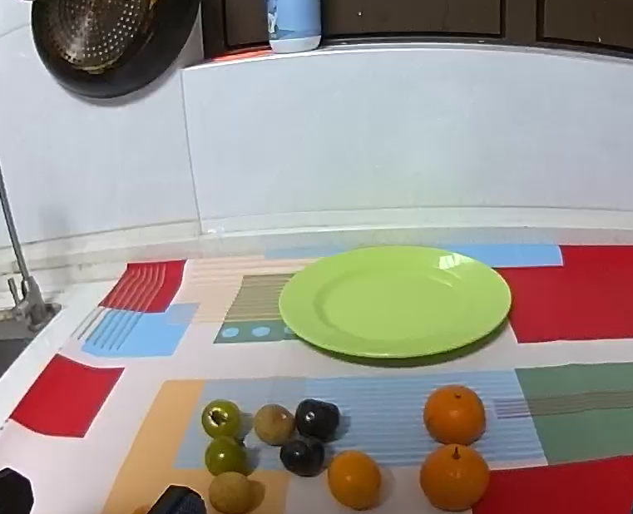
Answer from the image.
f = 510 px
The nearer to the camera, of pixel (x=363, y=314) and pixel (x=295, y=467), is pixel (x=295, y=467).
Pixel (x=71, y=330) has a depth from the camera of 53 centimeters.
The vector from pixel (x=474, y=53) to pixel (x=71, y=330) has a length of 53 centimeters.
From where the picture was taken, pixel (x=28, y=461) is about 33 centimeters away.
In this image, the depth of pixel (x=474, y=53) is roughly 50 centimeters.
